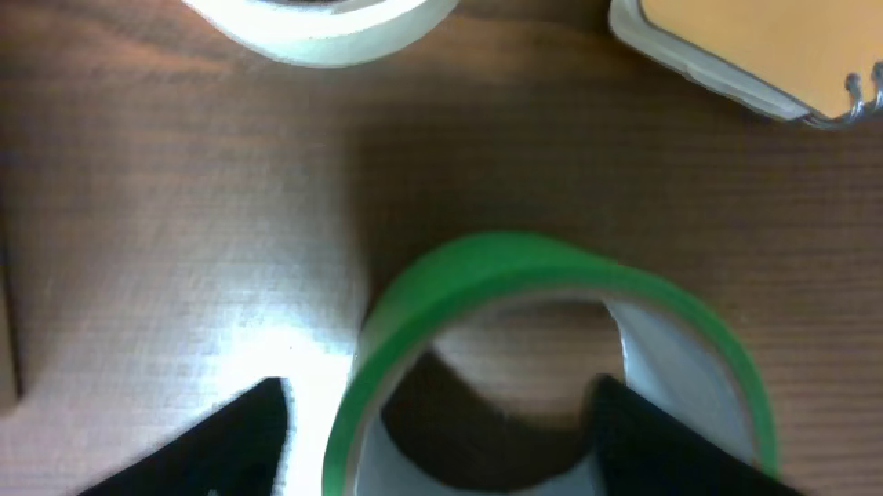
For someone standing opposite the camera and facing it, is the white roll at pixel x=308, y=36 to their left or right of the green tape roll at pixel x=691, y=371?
right
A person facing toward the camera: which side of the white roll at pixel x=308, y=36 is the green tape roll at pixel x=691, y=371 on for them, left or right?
left
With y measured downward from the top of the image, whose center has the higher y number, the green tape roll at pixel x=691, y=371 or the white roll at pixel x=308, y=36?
the green tape roll
